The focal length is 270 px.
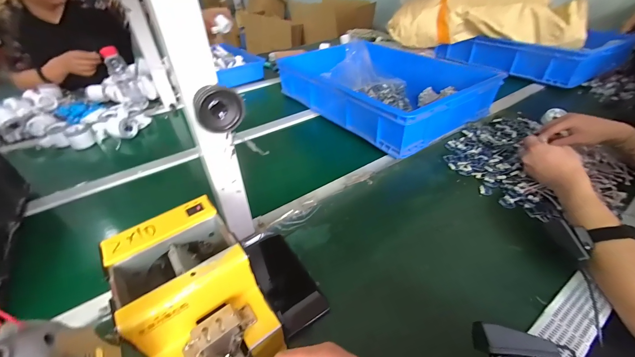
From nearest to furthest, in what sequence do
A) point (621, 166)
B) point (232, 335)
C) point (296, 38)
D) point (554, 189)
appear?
point (232, 335) → point (554, 189) → point (621, 166) → point (296, 38)

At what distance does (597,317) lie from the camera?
0.357m

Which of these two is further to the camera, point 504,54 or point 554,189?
point 504,54

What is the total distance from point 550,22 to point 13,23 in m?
2.054

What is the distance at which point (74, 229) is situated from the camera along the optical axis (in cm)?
70.7

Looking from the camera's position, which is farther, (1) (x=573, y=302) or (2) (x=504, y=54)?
(2) (x=504, y=54)

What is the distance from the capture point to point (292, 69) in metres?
0.920

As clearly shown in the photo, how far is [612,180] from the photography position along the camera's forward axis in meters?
0.587

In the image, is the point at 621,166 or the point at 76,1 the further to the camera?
the point at 76,1

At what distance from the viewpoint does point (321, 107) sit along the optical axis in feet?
2.717

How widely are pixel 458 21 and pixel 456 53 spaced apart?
0.667 ft

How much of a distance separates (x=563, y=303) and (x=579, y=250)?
3.23 inches

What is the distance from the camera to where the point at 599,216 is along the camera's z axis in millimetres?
439

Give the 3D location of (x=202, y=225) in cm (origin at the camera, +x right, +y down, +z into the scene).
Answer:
(-14.3, 5.9, 33.3)

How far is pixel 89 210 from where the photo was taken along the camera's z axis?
73.8 cm

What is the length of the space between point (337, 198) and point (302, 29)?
2397mm

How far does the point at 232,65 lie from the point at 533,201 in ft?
3.594

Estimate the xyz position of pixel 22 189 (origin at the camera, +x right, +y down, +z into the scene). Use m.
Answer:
(-0.657, 0.024, 0.596)

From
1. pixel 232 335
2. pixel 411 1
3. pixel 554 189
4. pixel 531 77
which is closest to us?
pixel 232 335

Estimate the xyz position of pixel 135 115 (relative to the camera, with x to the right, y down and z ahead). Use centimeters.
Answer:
(-54.4, -18.8, 79.9)

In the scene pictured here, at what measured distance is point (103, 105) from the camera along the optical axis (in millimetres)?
986

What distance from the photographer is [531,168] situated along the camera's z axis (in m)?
0.539

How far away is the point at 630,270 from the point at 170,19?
0.639m
